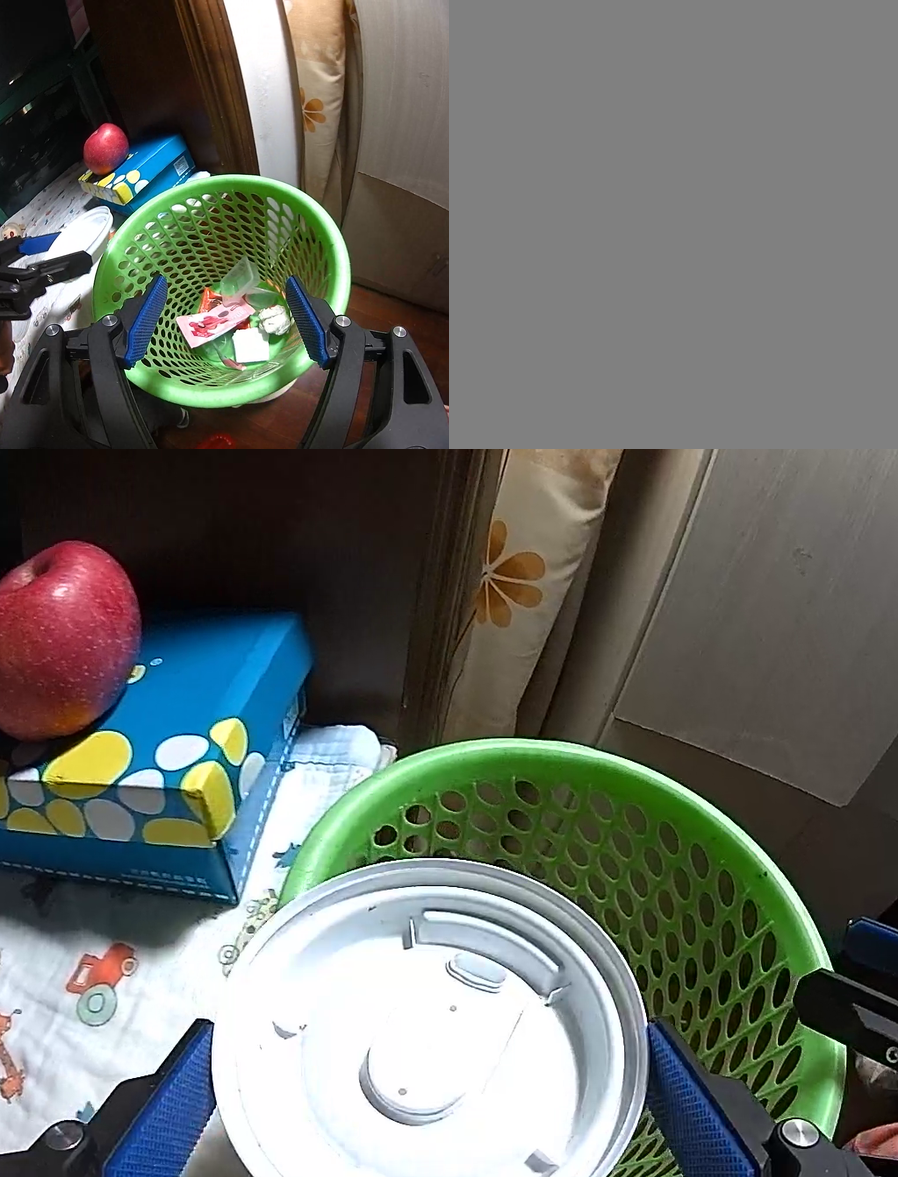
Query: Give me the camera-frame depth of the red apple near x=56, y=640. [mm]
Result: 166 mm
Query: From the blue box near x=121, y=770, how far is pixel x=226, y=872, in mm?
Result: 70 mm
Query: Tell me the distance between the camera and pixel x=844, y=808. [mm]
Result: 632 mm
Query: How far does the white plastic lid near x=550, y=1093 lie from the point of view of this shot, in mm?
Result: 105 mm
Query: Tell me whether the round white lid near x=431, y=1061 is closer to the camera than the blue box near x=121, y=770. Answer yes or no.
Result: yes
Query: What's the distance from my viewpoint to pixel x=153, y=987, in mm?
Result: 211 mm
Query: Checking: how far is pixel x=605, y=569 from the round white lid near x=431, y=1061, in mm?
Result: 705 mm
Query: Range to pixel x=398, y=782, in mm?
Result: 256 mm
